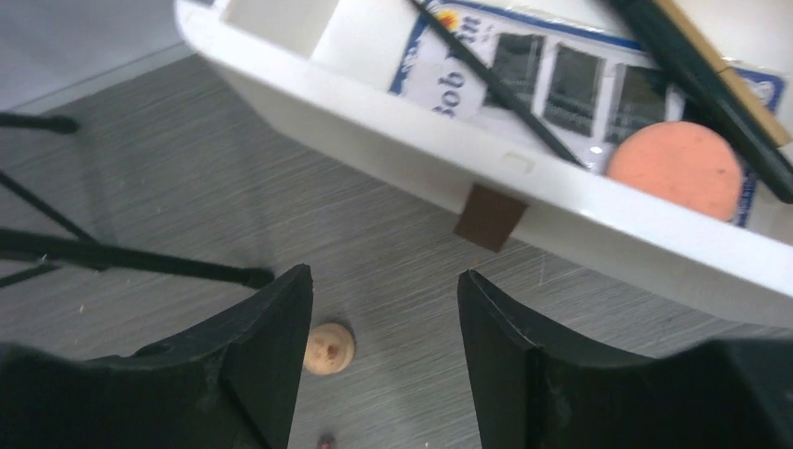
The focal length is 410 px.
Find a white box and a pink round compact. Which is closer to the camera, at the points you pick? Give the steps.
White box: pixel (293, 60), depth ~ 13.8 cm
Pink round compact: pixel (672, 161), depth ~ 16.7 cm
Comparison: 13.8 < 16.7
Answer: white box
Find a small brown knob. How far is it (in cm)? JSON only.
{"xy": [328, 355], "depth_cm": 28.3}
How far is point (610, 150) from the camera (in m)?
0.18
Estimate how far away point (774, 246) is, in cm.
11.2
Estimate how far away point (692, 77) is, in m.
0.17
